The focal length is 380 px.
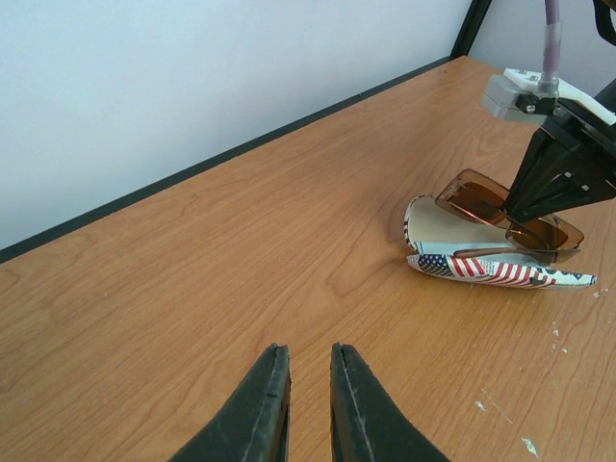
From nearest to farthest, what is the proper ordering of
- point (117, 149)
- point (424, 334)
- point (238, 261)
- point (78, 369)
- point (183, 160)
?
1. point (78, 369)
2. point (424, 334)
3. point (238, 261)
4. point (117, 149)
5. point (183, 160)

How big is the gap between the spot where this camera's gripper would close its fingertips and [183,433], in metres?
0.187

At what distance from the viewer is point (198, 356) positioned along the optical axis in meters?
0.272

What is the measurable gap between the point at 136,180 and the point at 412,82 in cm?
50.3

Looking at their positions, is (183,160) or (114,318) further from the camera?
(183,160)

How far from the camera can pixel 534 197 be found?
31.6 cm

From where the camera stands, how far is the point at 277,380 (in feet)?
0.256

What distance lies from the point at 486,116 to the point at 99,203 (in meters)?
0.580

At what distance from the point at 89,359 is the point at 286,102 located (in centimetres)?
38.8

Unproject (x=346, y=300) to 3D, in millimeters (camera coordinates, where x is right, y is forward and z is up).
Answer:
(35, 324, -59)

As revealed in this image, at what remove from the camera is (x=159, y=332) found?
28.1 centimetres

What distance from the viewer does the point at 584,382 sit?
30.2cm

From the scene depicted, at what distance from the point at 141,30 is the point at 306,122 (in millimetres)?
271

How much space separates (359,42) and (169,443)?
555 mm

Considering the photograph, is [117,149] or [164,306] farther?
[117,149]

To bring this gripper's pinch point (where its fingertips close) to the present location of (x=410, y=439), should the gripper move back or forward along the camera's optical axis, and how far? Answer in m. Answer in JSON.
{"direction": "back", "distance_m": 0.041}

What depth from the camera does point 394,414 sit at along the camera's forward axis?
0.061 m

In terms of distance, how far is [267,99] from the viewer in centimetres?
48.2

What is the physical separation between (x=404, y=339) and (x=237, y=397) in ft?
0.867

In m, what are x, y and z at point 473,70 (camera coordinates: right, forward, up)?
(0.339, 0.752, 0.325)

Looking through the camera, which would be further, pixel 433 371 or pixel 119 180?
pixel 119 180

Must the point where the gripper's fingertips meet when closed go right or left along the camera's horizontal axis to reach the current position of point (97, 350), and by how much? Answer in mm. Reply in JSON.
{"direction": "left", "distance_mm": 148}

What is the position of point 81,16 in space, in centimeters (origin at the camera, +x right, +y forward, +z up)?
(-16.7, 27.8, 16.0)

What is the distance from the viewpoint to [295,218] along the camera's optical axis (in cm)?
38.6

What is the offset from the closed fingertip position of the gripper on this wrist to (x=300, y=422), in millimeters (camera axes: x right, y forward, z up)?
(-4, 156, -93)

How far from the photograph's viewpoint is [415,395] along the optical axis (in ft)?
0.903

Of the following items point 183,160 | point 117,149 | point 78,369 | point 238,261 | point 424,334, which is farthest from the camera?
point 183,160
